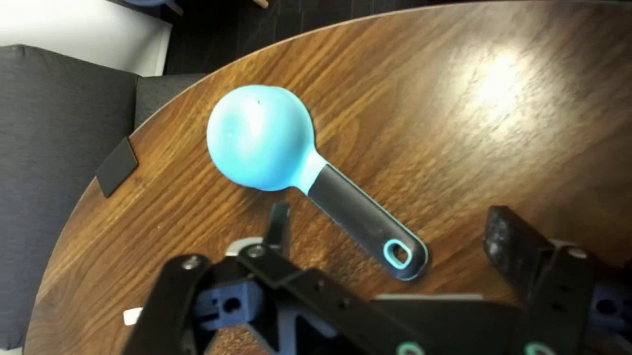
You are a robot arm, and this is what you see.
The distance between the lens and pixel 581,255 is 11 centimetres.
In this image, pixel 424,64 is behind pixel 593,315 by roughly 6 centimetres.
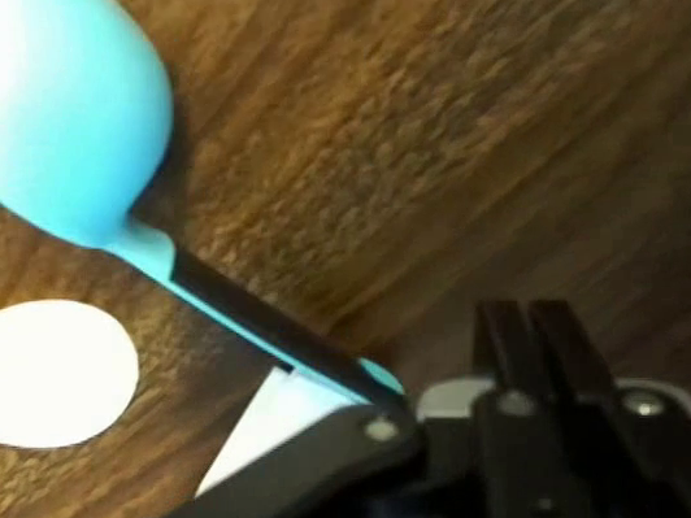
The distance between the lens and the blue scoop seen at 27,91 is 16 centimetres.
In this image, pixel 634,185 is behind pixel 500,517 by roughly 12 centimetres.
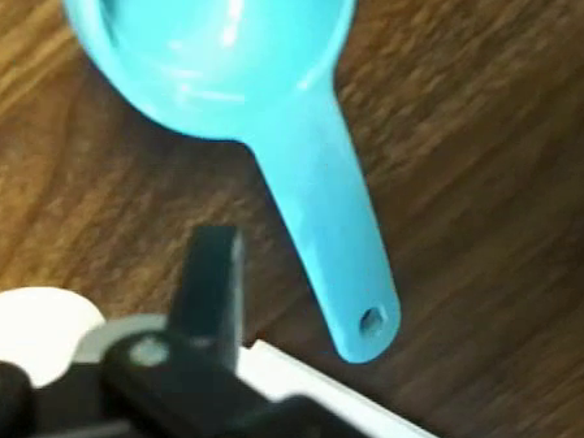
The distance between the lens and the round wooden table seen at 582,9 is 23 centimetres.
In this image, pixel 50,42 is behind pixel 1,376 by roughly 11 centimetres.
